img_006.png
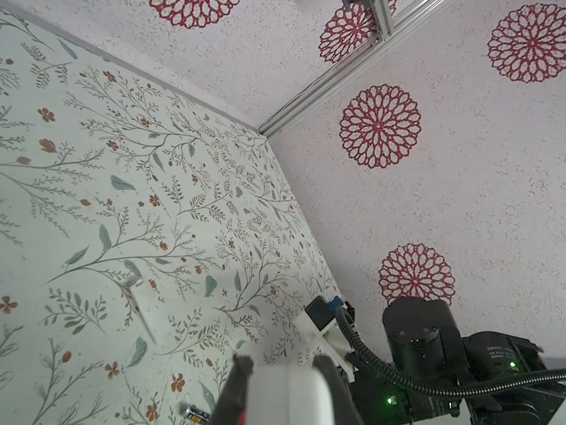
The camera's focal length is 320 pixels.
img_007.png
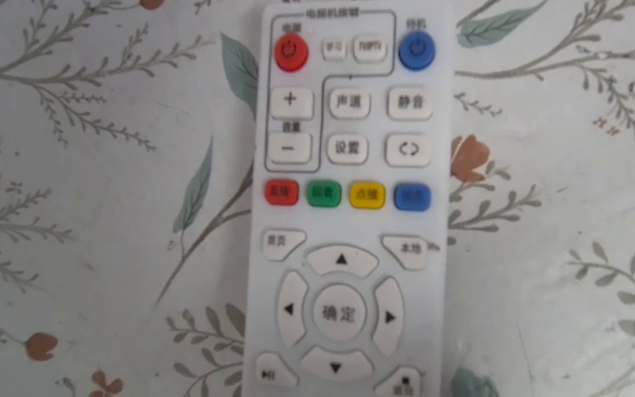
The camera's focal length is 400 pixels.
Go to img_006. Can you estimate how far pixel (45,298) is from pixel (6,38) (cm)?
Approximately 27.9 centimetres.
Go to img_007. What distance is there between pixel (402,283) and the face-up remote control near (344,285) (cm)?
Approximately 1.5 centimetres.
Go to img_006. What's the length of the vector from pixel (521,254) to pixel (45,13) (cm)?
Approximately 93.7 centimetres.
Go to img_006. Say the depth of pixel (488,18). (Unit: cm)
Approximately 72.6 centimetres.
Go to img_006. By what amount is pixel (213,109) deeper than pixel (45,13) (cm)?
Approximately 29.8 centimetres.
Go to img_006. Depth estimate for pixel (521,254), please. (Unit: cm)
Approximately 70.2 centimetres.
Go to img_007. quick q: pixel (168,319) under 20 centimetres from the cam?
Yes.
